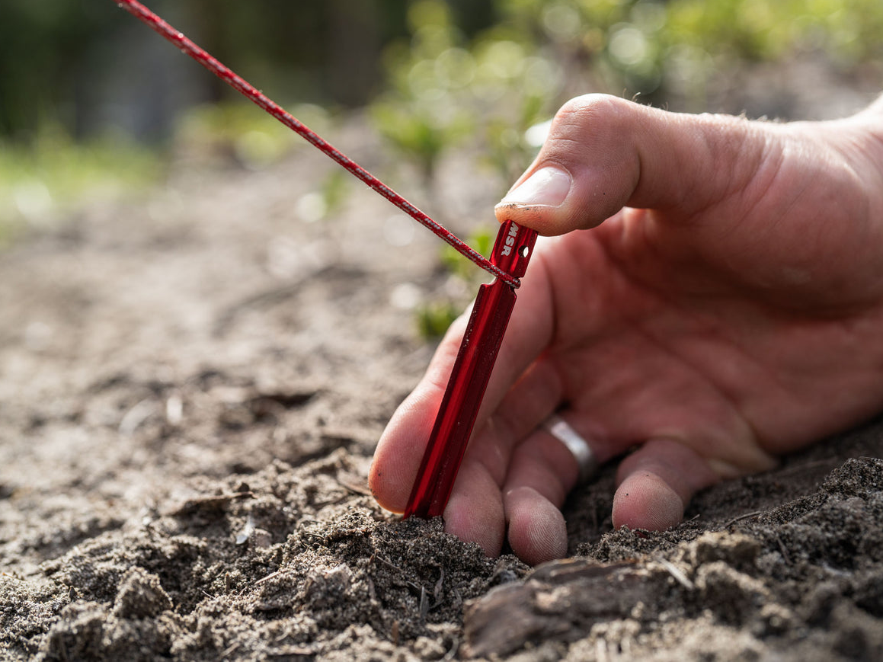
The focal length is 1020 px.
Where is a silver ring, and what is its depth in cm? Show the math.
Position in the image: (573, 446)
Opposite edges: (551, 415), (593, 475)
Apparent size = √((593 − 551)² + (475 − 415)²) = 73 px
True size ≈ 2.0 cm
Distance = focal length × true size / apparent size = 1020 × 2.0 / 73 = 27.9 cm
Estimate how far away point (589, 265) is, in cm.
29.1
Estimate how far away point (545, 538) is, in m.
0.229
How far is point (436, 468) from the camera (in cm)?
23.2
